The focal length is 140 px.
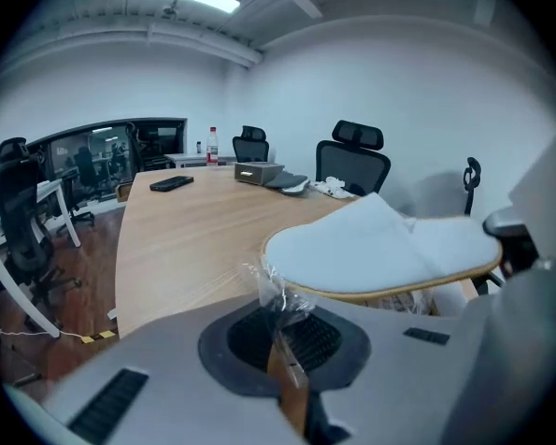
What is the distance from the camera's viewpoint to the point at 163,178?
1.502 feet

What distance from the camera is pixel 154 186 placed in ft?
1.078

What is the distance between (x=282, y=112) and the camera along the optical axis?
1.617 metres

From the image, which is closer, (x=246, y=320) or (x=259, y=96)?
(x=246, y=320)

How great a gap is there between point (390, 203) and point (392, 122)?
0.759 m

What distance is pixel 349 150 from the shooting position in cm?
87.2

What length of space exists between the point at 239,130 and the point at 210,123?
0.600 m

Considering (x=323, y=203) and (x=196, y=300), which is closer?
(x=196, y=300)

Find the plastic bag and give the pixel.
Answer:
(276, 290)

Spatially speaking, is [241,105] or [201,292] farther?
[241,105]

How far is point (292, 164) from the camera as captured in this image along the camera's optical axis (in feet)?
5.782

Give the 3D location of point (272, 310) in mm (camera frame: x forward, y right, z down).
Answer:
(89, -4, 61)

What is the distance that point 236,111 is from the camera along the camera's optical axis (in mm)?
2109

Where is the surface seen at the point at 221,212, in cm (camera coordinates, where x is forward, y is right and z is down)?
(27.3, -11.3, -2.0)

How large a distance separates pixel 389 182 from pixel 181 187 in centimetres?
153.2

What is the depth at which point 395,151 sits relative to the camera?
0.973 metres

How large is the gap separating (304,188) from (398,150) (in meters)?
1.208

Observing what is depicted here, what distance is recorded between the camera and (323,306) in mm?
83
